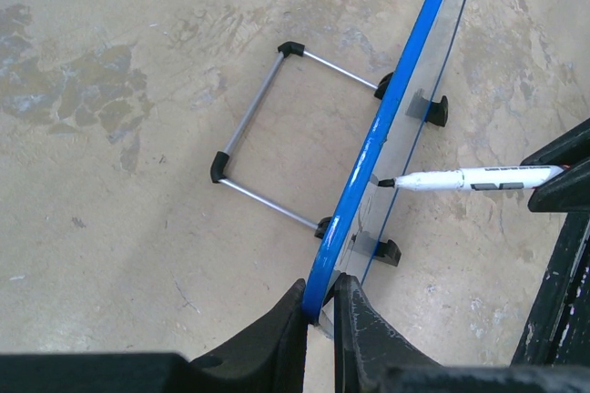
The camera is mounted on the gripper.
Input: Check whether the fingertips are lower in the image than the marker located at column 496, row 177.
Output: Yes
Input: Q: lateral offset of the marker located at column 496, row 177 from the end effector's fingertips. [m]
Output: Right: 0.070 m
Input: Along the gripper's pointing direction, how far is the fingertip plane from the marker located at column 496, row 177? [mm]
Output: 41 mm
